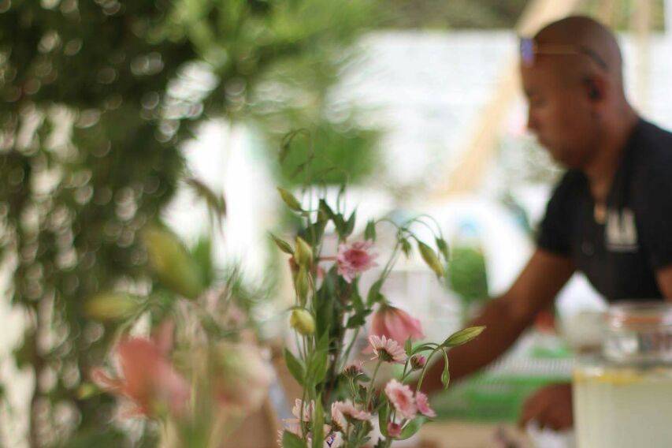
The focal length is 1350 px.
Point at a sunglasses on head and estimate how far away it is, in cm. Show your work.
Pixel: (555, 50)
Edges: (520, 49), (603, 59)
Apparent span = √((603 - 520)² + (59 - 49)²) = 84 px
Actual span ≈ 11.7 cm
Distance from the camera = focal length · actual span / apparent span = 1350 · 11.7 / 84 = 188.0 cm
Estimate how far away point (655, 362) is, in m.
1.560
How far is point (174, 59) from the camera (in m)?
2.321
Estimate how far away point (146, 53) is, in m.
2.292
